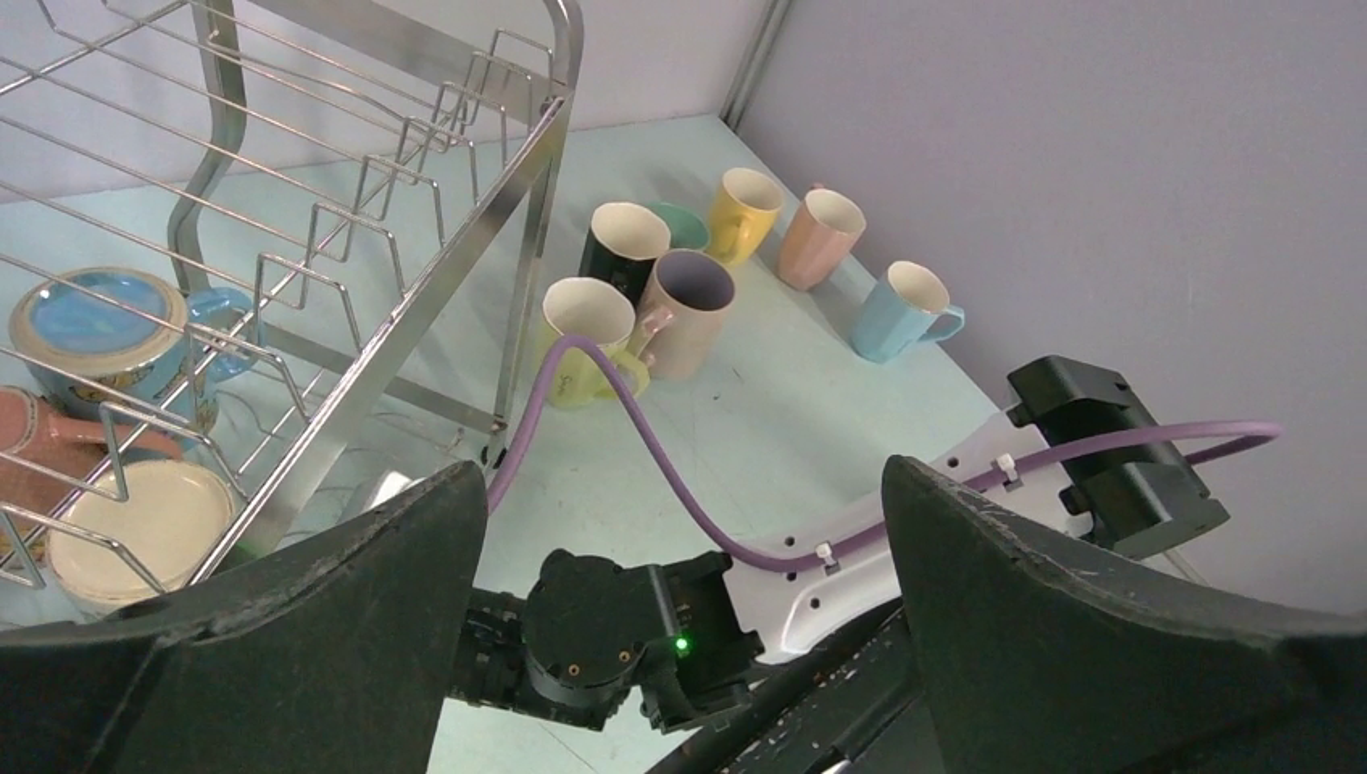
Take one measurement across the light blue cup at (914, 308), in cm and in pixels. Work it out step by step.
True span ≈ 12.2 cm
Edges: (866, 357), (940, 283)
Apparent span = √((940 − 866)² + (357 − 283)²) = 105 px
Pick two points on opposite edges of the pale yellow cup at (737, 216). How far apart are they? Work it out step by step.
True span ≈ 7.3 cm
Edges: (713, 208), (771, 228)
Apparent span = √((771 − 713)² + (228 − 208)²) = 61 px
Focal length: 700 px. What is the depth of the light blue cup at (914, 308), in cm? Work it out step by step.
Distance from the camera = focal length × true span ÷ apparent span = 700 × 12.2 ÷ 105 = 81.3 cm
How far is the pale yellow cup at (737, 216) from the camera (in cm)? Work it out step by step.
Distance from the camera = focal length × true span ÷ apparent span = 700 × 7.3 ÷ 61 = 83.8 cm
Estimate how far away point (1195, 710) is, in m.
0.058
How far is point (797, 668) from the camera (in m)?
0.602
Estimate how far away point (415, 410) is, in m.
0.622
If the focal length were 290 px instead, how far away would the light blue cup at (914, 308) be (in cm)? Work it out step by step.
Distance from the camera = focal length × true span ÷ apparent span = 290 × 12.2 ÷ 105 = 33.7 cm
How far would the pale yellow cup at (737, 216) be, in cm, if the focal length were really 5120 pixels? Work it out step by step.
Distance from the camera = focal length × true span ÷ apparent span = 5120 × 7.3 ÷ 61 = 612.7 cm
